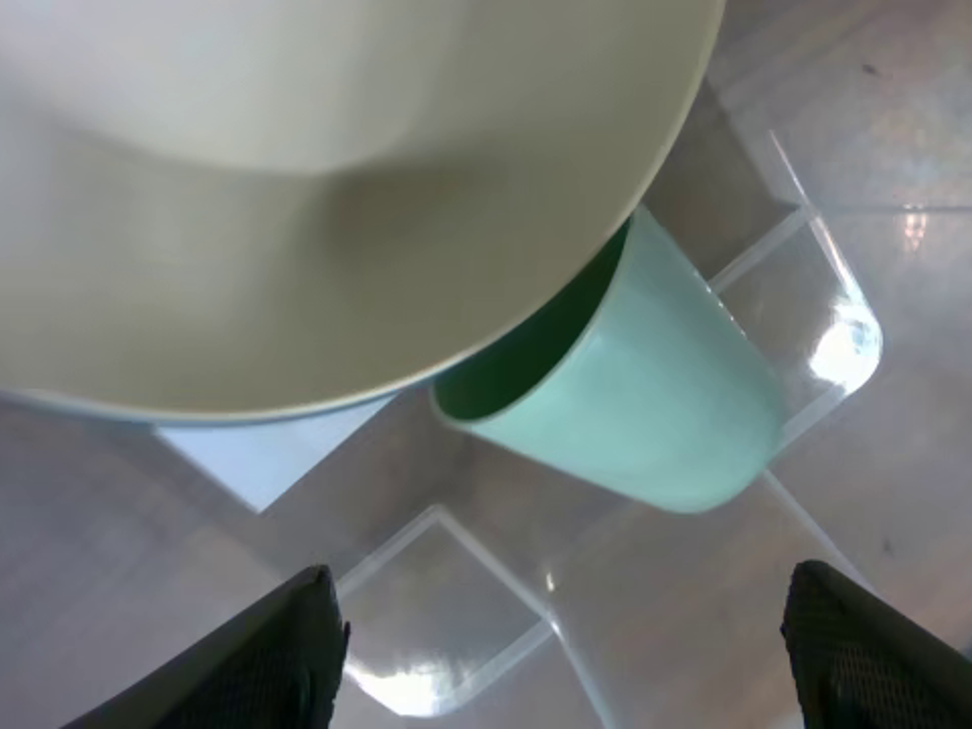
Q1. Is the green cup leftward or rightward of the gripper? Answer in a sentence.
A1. I'm going with right.

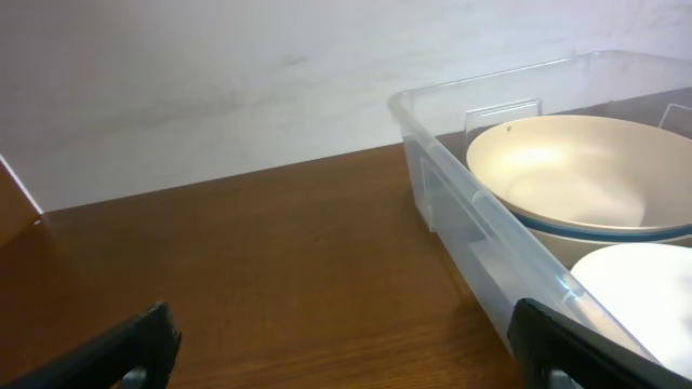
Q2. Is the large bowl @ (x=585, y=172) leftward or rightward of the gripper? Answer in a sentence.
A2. I'm going with right.

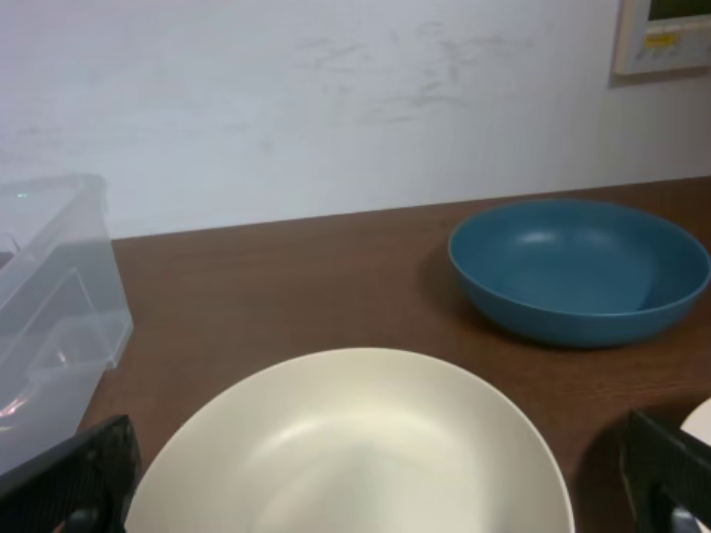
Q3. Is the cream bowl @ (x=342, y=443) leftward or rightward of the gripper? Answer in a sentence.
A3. I'm going with left.

